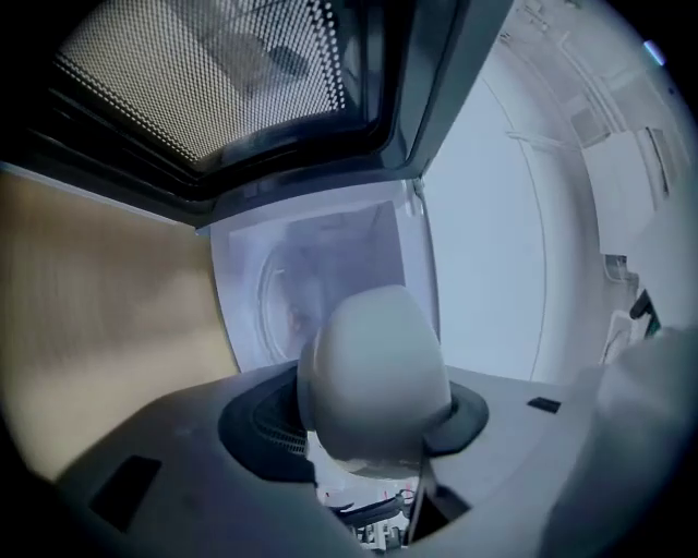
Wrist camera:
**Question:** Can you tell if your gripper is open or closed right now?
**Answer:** Not for certain, because a rounded white object fills the space between the dark parts of my gripper.

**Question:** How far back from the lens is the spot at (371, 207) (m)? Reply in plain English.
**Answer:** I'd say 0.136 metres.

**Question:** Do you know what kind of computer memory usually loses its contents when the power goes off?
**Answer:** RAM

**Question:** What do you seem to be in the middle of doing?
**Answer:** I seem to be putting something into a microwave or taking something out of it.

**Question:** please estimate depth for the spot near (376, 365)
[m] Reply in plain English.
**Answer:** 0.062 metres or so.

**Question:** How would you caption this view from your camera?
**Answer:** A fisheye view of a rounded white object in front of a microwave with its door open.

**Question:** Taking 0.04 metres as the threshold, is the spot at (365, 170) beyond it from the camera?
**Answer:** yes

